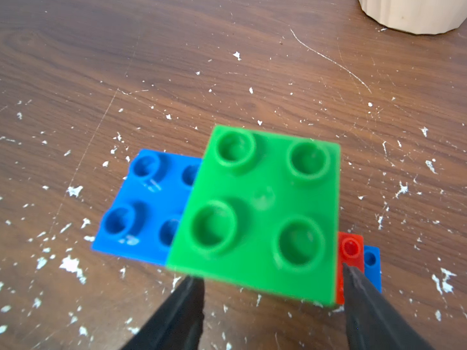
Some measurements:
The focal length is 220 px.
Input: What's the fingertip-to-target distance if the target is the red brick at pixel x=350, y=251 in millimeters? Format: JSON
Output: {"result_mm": 46}
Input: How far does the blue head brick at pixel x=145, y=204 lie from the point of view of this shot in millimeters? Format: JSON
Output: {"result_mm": 67}
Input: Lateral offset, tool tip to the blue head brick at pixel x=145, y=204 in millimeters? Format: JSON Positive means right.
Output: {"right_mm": -38}
